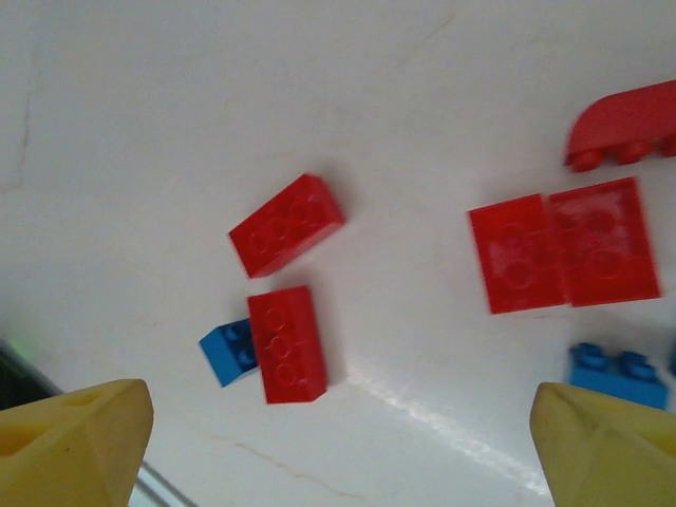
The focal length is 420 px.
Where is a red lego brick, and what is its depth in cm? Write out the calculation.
Position in the image: (301, 216)
Edge pixels: (240, 258), (331, 194)
Size in the image = sqrt((331 - 240)**2 + (258 - 194)**2) = 111 px
Real size ~ 6.6 cm
Distance = focal length * real size / size in the image = 420 * 6.6 / 111 = 25.0 cm
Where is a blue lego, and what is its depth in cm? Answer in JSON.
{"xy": [625, 377], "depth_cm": 15.7}
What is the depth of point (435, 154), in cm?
21.5
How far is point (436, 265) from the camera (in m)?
0.216
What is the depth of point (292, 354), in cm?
23.3
